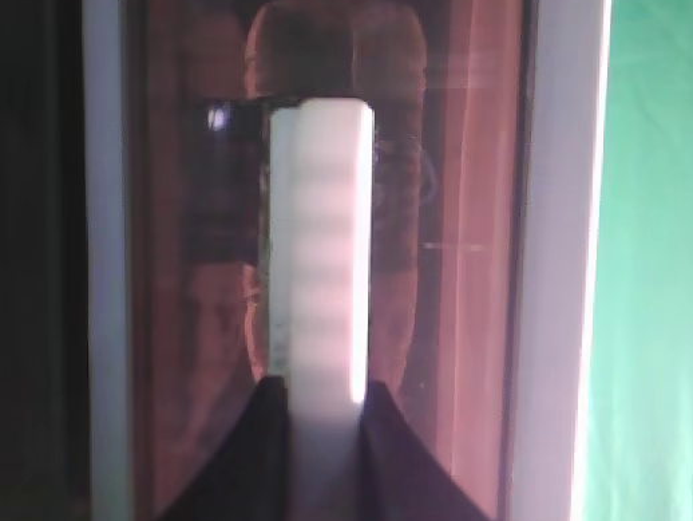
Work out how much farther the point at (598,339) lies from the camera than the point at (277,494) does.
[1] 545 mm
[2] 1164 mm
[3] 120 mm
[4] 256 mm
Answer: 4
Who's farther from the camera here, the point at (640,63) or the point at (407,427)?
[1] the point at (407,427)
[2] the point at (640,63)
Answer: 2
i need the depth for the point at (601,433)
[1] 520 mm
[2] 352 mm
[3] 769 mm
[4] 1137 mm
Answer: 2
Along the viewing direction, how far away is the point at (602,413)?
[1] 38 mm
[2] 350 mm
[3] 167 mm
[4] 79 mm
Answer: 2
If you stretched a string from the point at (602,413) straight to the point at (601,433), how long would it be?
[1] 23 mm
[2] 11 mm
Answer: 2
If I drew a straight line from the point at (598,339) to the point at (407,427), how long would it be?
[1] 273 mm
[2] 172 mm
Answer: 1
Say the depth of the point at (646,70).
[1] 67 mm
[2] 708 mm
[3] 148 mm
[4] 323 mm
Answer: 4
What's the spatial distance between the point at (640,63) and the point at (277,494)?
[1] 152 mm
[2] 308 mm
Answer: 2
